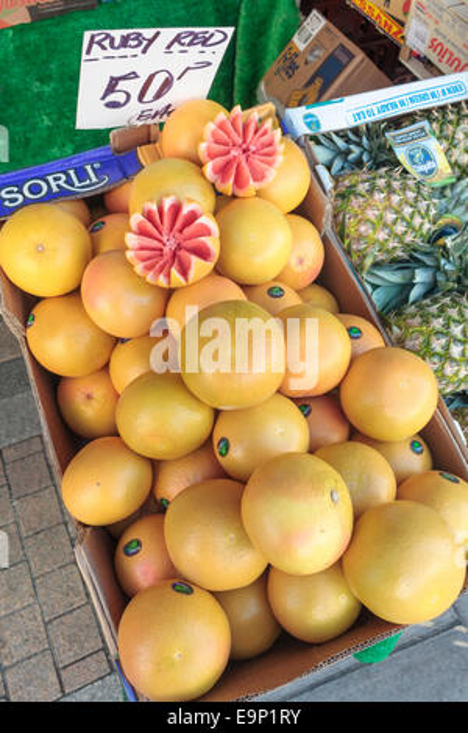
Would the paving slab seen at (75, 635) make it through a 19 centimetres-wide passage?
yes

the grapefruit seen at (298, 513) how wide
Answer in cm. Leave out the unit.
10.6

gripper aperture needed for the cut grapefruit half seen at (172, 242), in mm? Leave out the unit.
93

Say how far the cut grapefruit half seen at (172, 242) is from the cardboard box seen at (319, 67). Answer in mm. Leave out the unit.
666

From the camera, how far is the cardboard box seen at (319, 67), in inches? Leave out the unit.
48.4

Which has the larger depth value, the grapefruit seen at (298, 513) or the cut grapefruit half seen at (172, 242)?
cut grapefruit half

